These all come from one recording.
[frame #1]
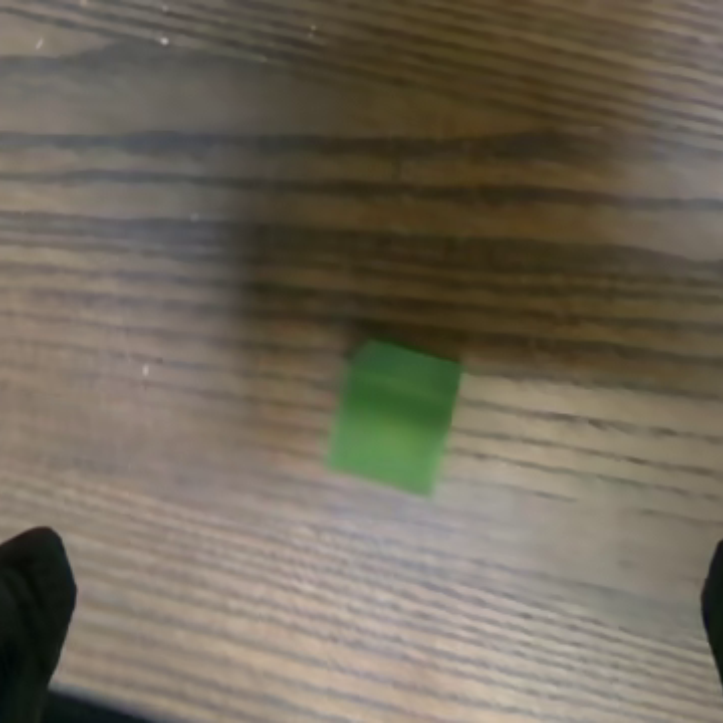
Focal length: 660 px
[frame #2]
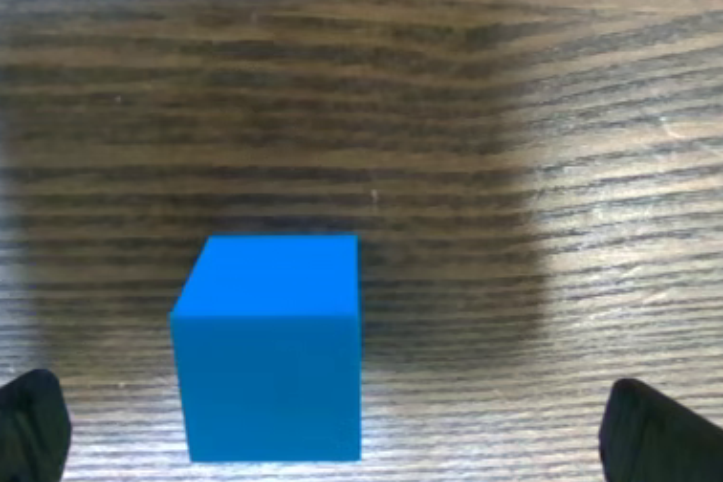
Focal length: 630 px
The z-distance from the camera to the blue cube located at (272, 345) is 84 mm.
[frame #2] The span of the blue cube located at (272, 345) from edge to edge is 26 mm.
